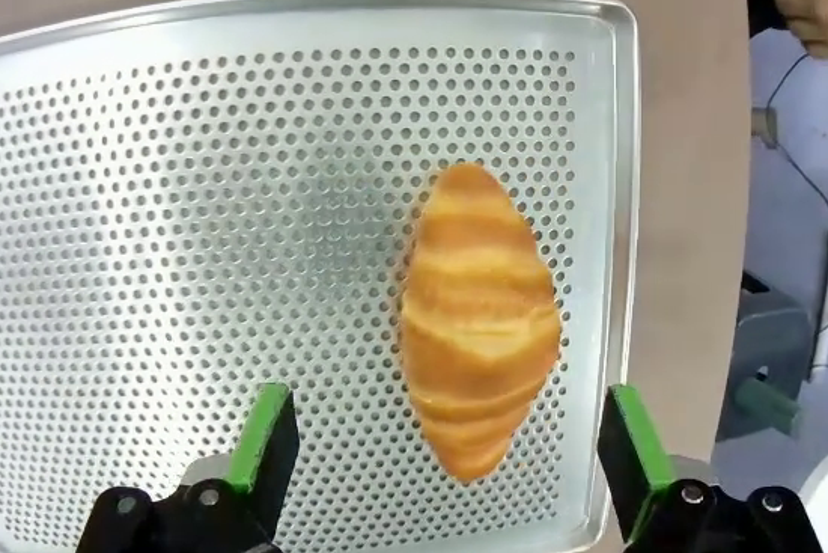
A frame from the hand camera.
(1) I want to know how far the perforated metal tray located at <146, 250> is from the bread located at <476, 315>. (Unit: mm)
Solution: 147
